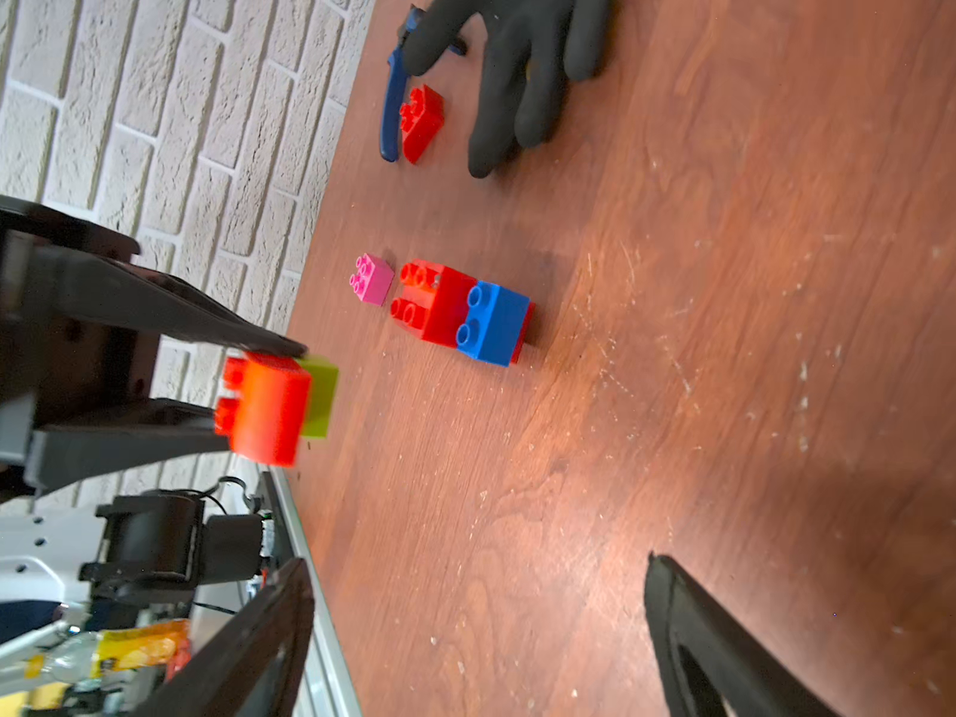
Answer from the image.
(1) If a robot used the blue studded plastic brick at [492, 330]'s position as its estimate of where the lime green brick at [324, 371] is, which way would that estimate be off in the image, left or right? Answer in JSON.
Solution: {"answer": "right"}
(2) A robot must accept the correct claim about distance to the camera. Which does it accept: the red lego brick at [424, 118] is nearer or the lime green brick at [324, 371] is nearer? Answer in JSON.
Solution: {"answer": "the lime green brick is nearer"}
(3) Suppose the image is rotated so its right edge becomes the top edge. Would the blue studded plastic brick at [492, 330] be above or below the lime green brick at [324, 371]? Answer in JSON.
Solution: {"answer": "above"}
(4) If a sensor reports each object's distance from the lens in meters, which reading would be higher, the red lego brick at [424, 118] or the blue studded plastic brick at [492, 330]? Answer in JSON.
Solution: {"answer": "the red lego brick"}
